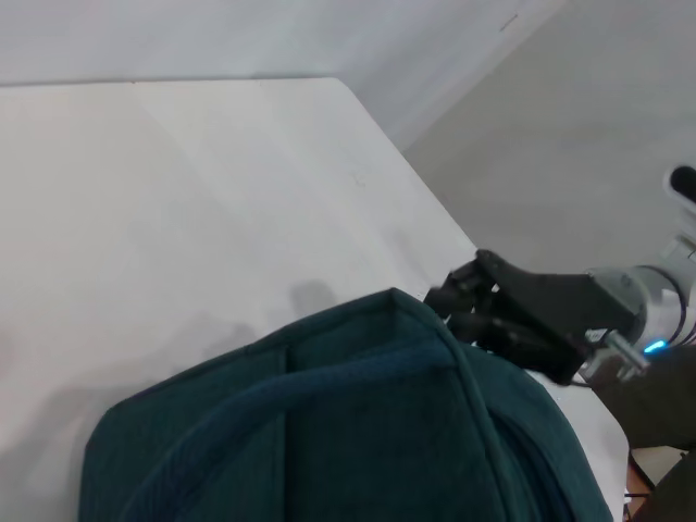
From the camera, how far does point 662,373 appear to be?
1.031 m

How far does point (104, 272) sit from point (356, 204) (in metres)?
0.329

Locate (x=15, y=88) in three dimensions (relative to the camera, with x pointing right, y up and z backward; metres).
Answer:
(-0.210, 0.113, -0.432)

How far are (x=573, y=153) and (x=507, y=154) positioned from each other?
0.495 feet

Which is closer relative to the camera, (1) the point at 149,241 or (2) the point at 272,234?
(1) the point at 149,241

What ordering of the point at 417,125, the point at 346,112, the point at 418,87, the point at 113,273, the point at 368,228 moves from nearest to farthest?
the point at 113,273 → the point at 368,228 → the point at 346,112 → the point at 418,87 → the point at 417,125

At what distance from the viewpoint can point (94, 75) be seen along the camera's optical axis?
1.580ft

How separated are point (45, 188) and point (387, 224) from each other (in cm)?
37.7

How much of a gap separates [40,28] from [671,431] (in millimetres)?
1023

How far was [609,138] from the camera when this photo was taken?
152.1cm

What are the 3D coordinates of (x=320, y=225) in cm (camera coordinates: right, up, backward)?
(-1.9, 3.5, -60.3)

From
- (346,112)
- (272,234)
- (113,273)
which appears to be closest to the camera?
(113,273)

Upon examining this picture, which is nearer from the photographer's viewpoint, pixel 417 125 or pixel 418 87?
pixel 418 87

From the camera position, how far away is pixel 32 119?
0.428 metres

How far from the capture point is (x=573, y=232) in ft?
5.288

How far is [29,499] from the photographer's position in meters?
0.292

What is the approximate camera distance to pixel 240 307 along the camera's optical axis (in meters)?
0.463

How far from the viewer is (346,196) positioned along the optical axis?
0.674m

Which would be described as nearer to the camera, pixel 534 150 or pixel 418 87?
pixel 418 87

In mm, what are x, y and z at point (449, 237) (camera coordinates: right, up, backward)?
(132, 32, -799)

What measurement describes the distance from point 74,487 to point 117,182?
214 mm

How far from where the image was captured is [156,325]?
0.399m

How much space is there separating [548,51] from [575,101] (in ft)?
0.424
